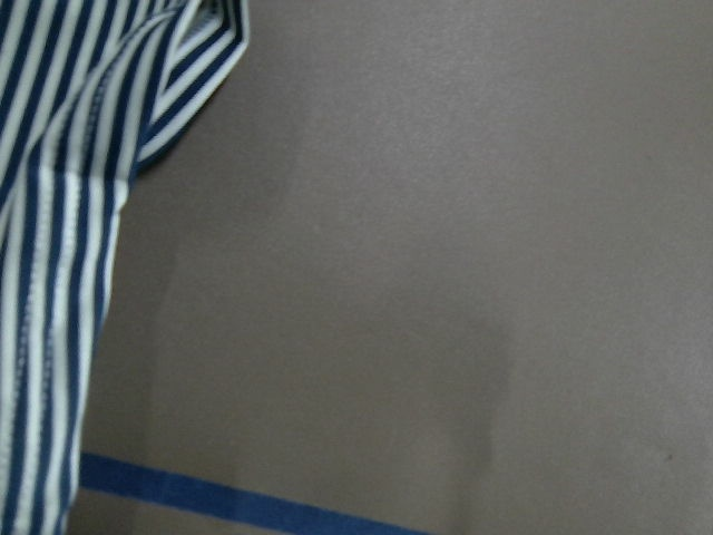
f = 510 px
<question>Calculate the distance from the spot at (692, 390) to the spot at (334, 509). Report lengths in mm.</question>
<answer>152 mm</answer>
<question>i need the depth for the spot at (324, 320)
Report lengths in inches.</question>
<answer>6.8 in</answer>
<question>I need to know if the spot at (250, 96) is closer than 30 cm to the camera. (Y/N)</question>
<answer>Y</answer>
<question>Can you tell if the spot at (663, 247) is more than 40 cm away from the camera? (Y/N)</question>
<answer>N</answer>
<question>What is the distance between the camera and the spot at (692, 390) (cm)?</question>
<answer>20.9 cm</answer>
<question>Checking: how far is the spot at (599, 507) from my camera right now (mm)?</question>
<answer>194 mm</answer>
